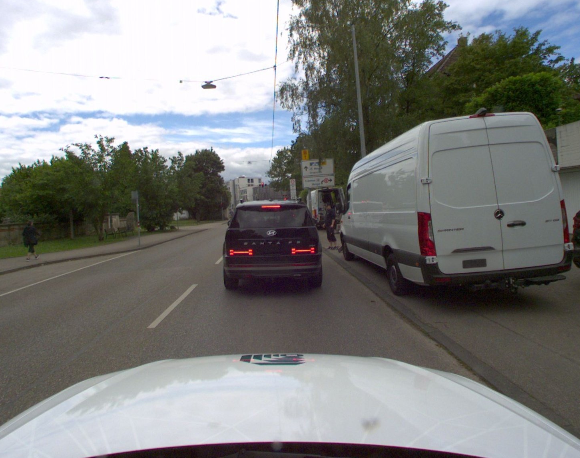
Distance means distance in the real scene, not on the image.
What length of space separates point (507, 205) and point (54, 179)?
26707mm

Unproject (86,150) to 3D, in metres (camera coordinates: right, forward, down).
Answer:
(-11.89, 21.70, -4.54)

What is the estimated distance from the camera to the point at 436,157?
207 inches

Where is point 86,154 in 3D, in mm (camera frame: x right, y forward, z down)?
(-11792, 21495, -4268)

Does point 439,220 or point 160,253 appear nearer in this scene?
point 439,220

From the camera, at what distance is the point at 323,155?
2657 centimetres

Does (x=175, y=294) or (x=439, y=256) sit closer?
(x=439, y=256)

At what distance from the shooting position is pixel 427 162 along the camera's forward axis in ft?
17.3

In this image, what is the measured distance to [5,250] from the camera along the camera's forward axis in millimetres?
18671

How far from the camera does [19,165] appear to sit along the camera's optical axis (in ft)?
96.3

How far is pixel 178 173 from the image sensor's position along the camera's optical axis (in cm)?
3563

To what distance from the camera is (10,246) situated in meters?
21.8

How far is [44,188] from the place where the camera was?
28078 mm

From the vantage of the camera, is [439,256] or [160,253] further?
[160,253]

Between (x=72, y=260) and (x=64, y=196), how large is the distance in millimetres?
11163

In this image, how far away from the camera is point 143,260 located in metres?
13.4

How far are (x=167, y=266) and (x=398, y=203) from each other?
7297 millimetres

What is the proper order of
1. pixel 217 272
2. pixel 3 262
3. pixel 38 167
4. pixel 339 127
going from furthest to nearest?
pixel 38 167 > pixel 339 127 > pixel 3 262 > pixel 217 272

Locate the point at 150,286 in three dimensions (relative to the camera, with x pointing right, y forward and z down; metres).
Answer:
(-2.90, 7.89, 1.15)

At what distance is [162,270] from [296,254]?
16.3 feet

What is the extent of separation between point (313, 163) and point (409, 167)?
736 inches

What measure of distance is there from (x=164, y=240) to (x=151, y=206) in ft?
33.8

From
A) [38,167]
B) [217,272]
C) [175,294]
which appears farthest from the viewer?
[38,167]
